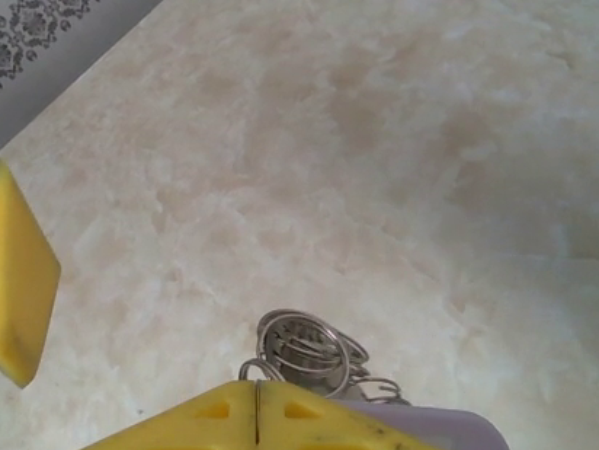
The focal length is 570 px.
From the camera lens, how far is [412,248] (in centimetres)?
41.0

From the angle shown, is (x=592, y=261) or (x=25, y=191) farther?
(x=25, y=191)

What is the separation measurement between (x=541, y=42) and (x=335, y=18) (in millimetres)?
207

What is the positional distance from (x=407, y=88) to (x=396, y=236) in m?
0.15

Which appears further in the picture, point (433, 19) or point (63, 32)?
point (63, 32)

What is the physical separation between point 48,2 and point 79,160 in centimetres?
24.0

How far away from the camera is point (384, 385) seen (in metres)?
0.36

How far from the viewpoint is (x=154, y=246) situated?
1.635ft

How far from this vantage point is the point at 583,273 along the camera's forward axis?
36.0 centimetres

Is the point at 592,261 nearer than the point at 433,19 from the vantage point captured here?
Yes

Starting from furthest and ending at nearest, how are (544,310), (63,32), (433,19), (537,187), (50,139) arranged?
(63,32)
(50,139)
(433,19)
(537,187)
(544,310)

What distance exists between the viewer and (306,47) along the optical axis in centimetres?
57.6

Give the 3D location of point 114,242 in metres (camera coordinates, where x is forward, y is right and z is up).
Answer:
(0.520, -0.172, -0.016)

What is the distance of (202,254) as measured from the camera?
1.556 ft

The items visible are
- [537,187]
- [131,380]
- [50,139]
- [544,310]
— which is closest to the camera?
[544,310]

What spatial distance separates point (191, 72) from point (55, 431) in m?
0.39

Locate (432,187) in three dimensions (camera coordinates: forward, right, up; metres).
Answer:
(0.431, 0.097, 0.028)

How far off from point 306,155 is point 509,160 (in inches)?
6.43

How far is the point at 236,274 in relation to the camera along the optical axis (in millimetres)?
451

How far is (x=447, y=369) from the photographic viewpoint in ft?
1.17

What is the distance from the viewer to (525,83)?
0.45m

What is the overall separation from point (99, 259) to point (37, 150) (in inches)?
8.74

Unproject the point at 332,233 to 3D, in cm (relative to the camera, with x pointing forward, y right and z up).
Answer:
(44.0, 2.4, -0.6)
